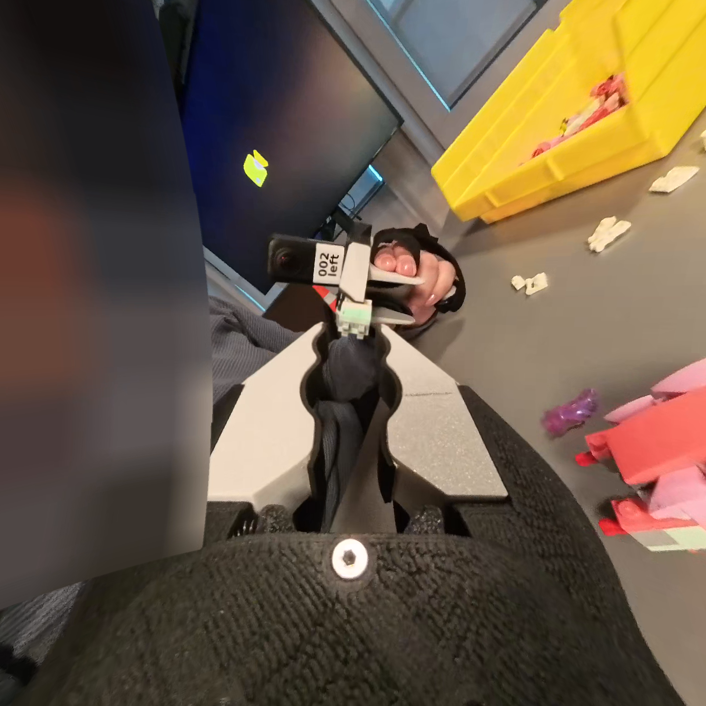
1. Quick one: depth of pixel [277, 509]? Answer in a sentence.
Relative to the camera, pixel [277, 509] sits at a depth of 61 mm.
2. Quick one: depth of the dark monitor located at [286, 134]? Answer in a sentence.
Relative to the camera, the dark monitor located at [286, 134] sits at a depth of 1471 mm.
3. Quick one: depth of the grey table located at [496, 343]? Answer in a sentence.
Relative to the camera, the grey table located at [496, 343] sits at a depth of 226 mm.
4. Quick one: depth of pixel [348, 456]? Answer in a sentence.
Relative to the camera, pixel [348, 456] sits at a depth of 375 mm.
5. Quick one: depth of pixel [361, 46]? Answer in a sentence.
Relative to the camera, pixel [361, 46] sits at a depth of 2280 mm.
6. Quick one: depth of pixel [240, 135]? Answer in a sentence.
Relative to the camera, pixel [240, 135] sits at a depth of 1537 mm.
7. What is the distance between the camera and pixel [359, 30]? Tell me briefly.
The picture puts pixel [359, 30] at a depth of 2225 mm.
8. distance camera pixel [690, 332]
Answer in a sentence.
By my estimate, pixel [690, 332] is 131 mm from the camera.
